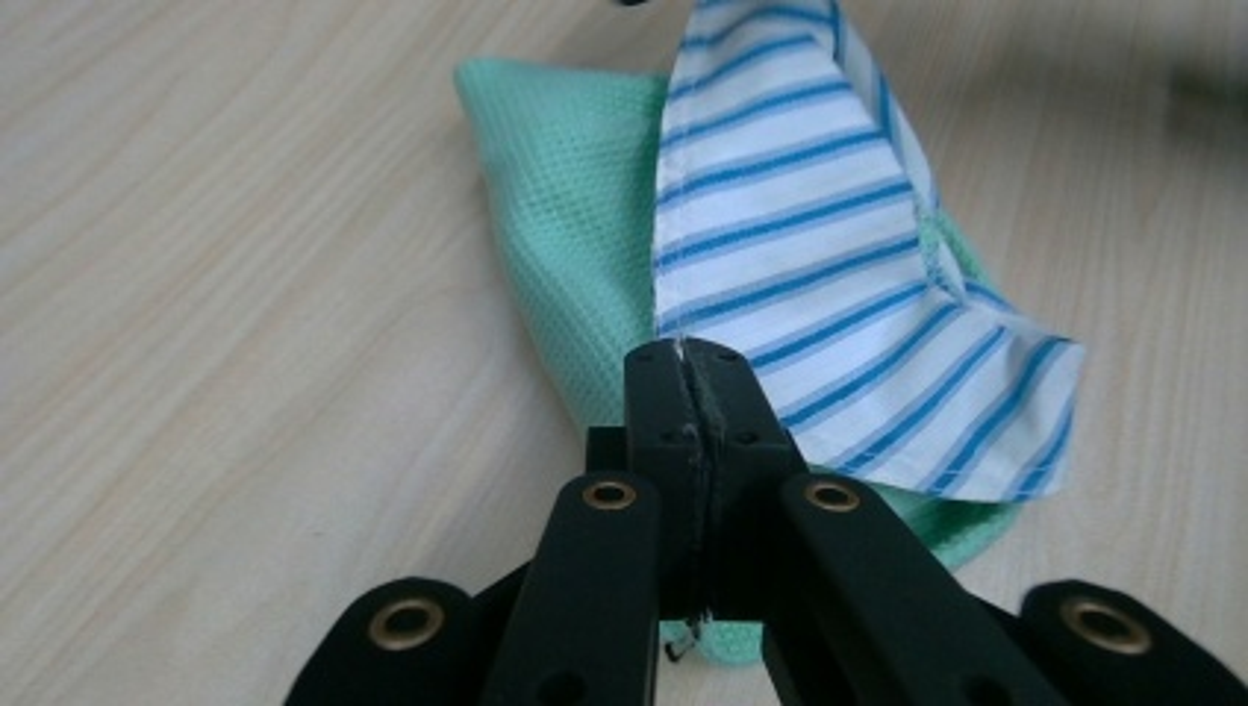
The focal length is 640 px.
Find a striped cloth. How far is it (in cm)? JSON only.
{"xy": [919, 383], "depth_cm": 16.5}
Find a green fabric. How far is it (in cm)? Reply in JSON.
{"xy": [566, 125], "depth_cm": 16.8}
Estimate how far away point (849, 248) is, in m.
0.176
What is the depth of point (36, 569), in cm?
14.0
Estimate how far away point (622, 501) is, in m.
0.072
